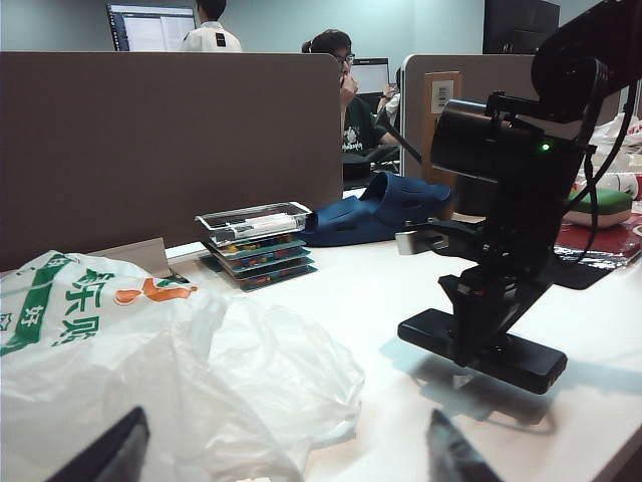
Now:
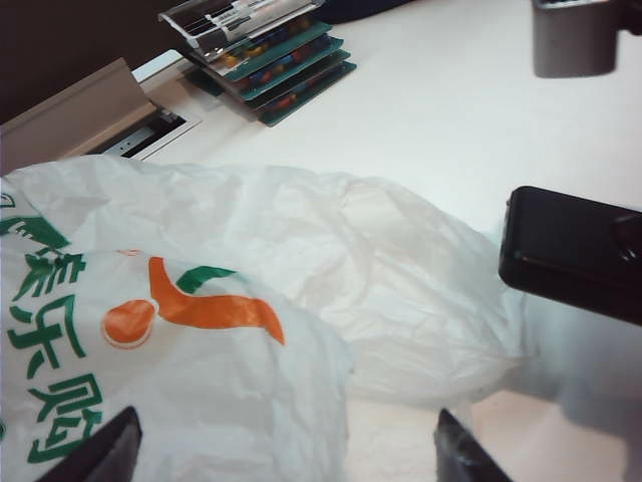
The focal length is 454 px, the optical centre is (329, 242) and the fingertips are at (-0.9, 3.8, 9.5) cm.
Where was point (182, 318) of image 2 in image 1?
[153, 296]
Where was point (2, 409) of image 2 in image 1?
[44, 328]
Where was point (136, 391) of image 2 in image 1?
[118, 327]
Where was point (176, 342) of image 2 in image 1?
[146, 305]
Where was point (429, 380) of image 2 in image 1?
[284, 412]
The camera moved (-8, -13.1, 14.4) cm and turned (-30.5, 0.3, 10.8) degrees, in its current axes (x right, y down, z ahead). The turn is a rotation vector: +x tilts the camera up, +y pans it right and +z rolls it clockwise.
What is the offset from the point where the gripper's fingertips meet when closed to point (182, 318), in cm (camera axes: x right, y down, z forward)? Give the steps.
In image 1: (153, 296)
Lens distortion: small
Corrected for the turn = (153, 296) rotated by (30.5, -0.3, -10.8) degrees = (129, 81)
Shift in y = 81 - 318 = -237 px
Pixels from centre = 81 - 242 = -161 px
Depth = (focal length · move down - pixels from centre · move ahead) / shift = (454 · (-13.1) - (-161) · 14.4) / (-237) = (-5947.4 - (-2318.4)) / (-237) = -3629 / (-237) = 15.3 cm
Right of the camera = (x - centre x) · depth / focal length = (182 - 329) · 15.3 / 454 = -5.0 cm
Down from the camera = (y - centre y) · depth / focal length = (318 - 242) · 15.3 / 454 = 2.6 cm
From the fingertips = (right, down, depth) - fingertips = (-5.0, 2.6, 15.3) - (-0.9, 3.8, 9.5) = (-4.1, -1.2, 5.8) cm
Between the fingers? no
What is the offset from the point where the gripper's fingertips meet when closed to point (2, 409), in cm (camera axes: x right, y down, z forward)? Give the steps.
In image 1: (44, 328)
Lens distortion: small
Corrected for the turn = (44, 328) rotated by (30.5, -0.3, -10.8) degrees = (35, 136)
Shift in y = 136 - 409 = -273 px
Pixels from centre = 136 - 242 = -106 px
Depth = (focal length · move down - pixels from centre · move ahead) / shift = (454 · (-13.1) - (-106) · 14.4) / (-273) = (-5947.4 - (-1526.4)) / (-273) = -4421 / (-273) = 16.2 cm
Right of the camera = (x - centre x) · depth / focal length = (2 - 329) · 16.2 / 454 = -11.7 cm
Down from the camera = (y - centre y) · depth / focal length = (409 - 242) · 16.2 / 454 = 6.0 cm
From the fingertips = (right, down, depth) - fingertips = (-11.7, 6.0, 16.2) - (-0.9, 3.8, 9.5) = (-10.8, 2.2, 6.7) cm
Between the fingers? no
